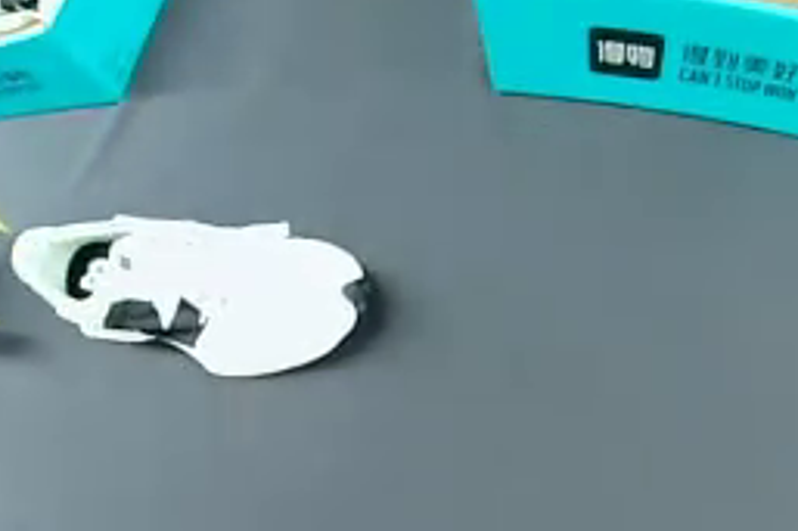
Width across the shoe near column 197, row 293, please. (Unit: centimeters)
10.1cm
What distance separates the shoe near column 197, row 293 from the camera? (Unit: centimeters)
47.5cm
